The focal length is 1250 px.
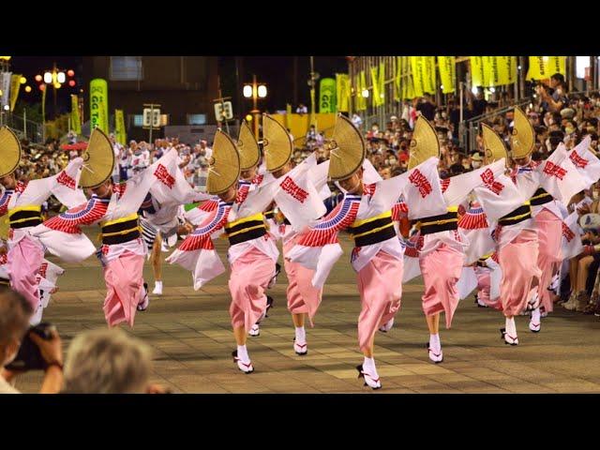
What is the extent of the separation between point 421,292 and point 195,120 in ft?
173

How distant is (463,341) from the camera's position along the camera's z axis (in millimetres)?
12023

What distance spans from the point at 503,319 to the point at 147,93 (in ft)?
184

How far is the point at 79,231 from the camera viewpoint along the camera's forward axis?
11633 millimetres

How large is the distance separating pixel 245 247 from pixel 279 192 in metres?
0.56

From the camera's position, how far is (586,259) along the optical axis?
13836 mm

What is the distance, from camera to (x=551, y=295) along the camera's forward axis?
14094 mm

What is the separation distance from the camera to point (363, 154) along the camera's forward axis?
9531 millimetres

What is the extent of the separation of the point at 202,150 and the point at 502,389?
22188mm

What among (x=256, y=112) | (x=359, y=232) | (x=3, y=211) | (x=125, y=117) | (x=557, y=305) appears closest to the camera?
(x=359, y=232)

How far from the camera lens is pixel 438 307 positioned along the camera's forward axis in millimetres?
10883

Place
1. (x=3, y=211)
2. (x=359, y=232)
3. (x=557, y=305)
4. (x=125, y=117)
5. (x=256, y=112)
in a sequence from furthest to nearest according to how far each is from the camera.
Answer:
(x=125, y=117) → (x=256, y=112) → (x=557, y=305) → (x=3, y=211) → (x=359, y=232)

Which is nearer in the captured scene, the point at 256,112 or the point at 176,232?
the point at 176,232

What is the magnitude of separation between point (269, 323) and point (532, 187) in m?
3.23

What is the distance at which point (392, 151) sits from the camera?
2256cm

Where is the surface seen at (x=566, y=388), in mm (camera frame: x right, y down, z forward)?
(2019, 1239, 9453)

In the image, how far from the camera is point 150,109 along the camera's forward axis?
33906 millimetres

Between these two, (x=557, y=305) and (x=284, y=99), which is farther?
(x=284, y=99)

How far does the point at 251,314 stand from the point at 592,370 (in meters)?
2.85

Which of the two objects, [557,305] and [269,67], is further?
[269,67]

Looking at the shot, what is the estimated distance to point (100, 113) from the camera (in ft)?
161

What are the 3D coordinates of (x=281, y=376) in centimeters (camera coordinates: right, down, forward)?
(-15, 124, 1021)

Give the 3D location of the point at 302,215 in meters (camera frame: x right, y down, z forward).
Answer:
(0.02, -0.08, 10.73)
